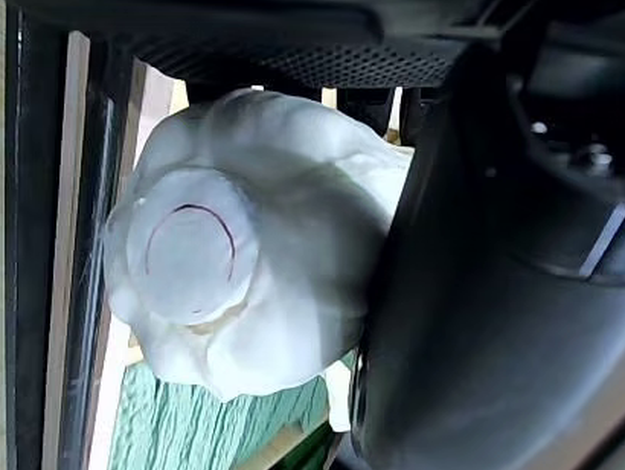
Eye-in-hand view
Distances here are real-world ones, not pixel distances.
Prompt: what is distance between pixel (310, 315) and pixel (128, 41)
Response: 4.9 cm

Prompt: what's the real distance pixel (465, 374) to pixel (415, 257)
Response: 1.7 cm

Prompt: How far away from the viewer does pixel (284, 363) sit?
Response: 7.8 cm

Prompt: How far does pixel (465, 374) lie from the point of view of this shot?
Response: 6.3 cm

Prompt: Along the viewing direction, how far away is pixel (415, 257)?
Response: 6.3 cm

